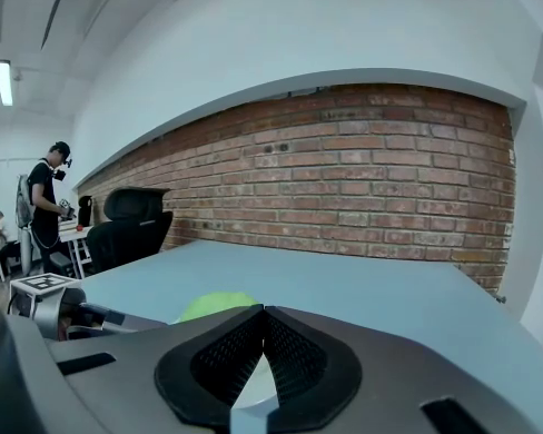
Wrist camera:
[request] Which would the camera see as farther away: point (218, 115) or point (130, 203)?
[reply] point (218, 115)
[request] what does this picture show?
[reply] a wide-angle view from a gripper over a light blue table in a room with a brick wall, with a person standing off to the left.
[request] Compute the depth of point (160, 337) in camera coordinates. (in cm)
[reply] About 5.7 centimeters.
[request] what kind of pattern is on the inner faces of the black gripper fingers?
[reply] a grid of small raised ridges
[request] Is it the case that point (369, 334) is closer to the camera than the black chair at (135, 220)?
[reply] yes
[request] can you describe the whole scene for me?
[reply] a gripper with black textured fingers is over a wide pale blue table, with something light green just behind it. an exposed brick wall set into white walls runs along the far side of the table. on the left there's a black chair, a gadget with a square black and white marker on it, and someone in dark clothes standing by a white desk.
